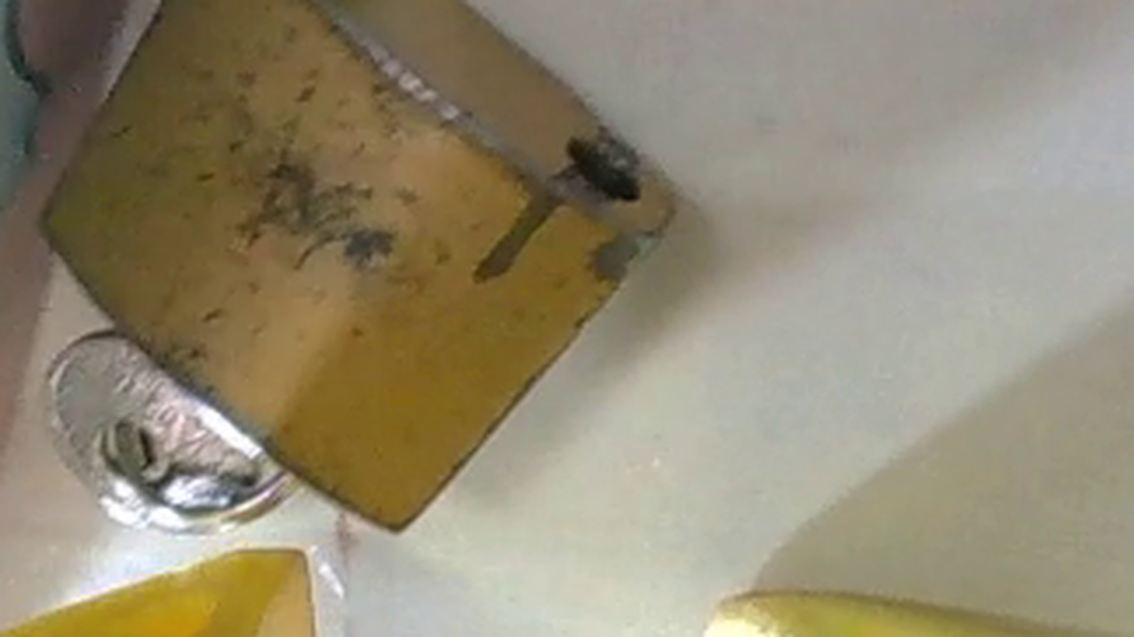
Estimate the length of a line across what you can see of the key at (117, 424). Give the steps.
Actual span: about 1.7 cm
Opposite edges: (49, 372), (237, 518)
Apparent span = sqrt((237 - 49)^2 + (518 - 372)^2) = 238 px
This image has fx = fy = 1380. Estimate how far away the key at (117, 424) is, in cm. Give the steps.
Distance = focal length * actual span / apparent span = 1380 * 1.7 / 238 = 9.9 cm
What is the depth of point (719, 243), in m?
0.08
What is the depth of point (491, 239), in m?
0.07
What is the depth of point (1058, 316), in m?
0.07
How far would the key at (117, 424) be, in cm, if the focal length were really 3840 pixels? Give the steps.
Distance = focal length * actual span / apparent span = 3840 * 1.7 / 238 = 27.4 cm
